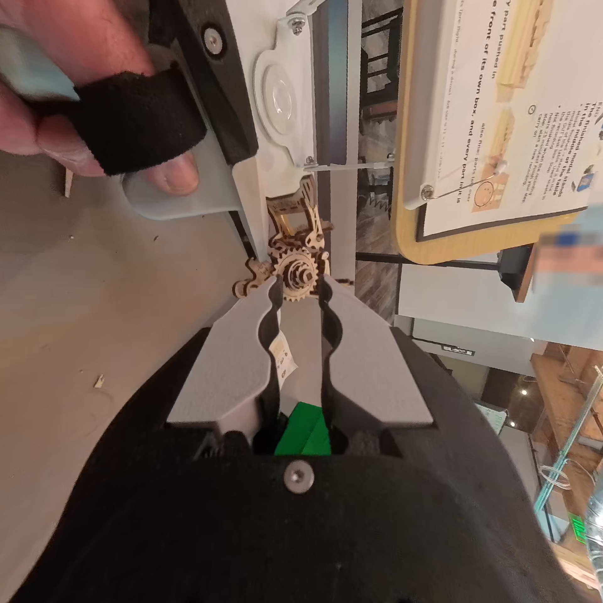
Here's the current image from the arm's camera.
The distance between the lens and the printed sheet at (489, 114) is 21.2 centimeters.
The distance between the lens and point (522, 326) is 389.2 centimeters.
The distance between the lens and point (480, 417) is 6.5 centimeters.
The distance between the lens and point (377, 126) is 253.0 centimeters.
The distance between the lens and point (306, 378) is 48.1 centimeters.
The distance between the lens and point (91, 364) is 17.7 centimeters.
